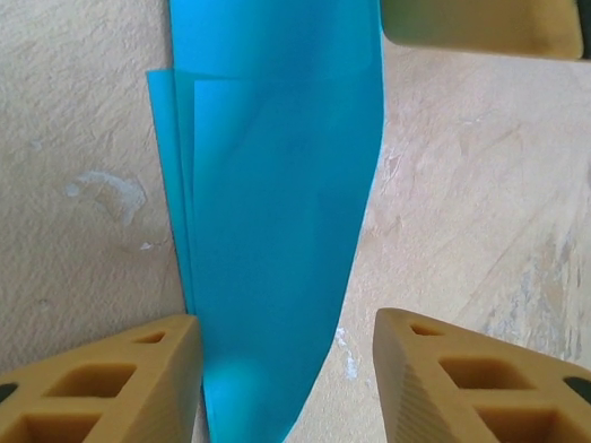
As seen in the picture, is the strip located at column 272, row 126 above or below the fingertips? above
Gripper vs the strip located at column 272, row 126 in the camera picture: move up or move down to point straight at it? up
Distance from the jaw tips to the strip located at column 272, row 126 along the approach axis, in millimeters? 19
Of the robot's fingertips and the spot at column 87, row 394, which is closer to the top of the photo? the robot's fingertips
